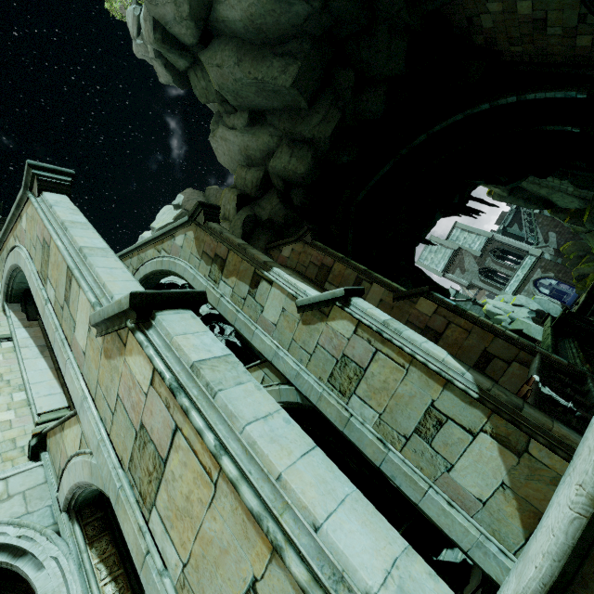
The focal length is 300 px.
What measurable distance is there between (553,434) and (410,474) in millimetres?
2423

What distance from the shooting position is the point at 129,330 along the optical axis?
344 centimetres

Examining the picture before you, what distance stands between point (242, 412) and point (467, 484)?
187 inches

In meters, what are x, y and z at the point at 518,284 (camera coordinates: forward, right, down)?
(41.66, 31.05, -1.76)

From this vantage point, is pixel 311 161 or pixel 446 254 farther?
pixel 446 254

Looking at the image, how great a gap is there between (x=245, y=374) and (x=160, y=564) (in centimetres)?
216

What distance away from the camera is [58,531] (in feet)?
19.0

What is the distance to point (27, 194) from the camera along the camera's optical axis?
682 centimetres

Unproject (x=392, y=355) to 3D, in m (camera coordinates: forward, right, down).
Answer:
(5.80, 1.86, 1.13)

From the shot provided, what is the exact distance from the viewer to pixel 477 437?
4902 mm

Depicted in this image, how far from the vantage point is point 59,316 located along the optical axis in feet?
18.2

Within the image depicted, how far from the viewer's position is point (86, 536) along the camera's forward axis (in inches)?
224

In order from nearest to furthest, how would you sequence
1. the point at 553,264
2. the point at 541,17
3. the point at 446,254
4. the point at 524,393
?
1. the point at 524,393
2. the point at 541,17
3. the point at 553,264
4. the point at 446,254

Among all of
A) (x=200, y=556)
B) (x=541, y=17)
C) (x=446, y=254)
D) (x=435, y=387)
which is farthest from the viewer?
(x=446, y=254)

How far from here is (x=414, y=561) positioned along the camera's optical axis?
1.87 metres

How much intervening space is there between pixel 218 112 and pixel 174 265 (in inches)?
479

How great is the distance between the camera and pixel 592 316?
2370 centimetres

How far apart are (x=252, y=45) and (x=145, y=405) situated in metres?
13.6

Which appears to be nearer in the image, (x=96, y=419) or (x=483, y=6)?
(x=96, y=419)

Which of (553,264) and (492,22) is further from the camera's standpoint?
(553,264)

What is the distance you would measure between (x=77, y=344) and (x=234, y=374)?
360 centimetres

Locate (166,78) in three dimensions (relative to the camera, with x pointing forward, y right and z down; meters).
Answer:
(15.23, -6.69, -11.21)

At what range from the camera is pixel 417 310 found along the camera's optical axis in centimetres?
1116
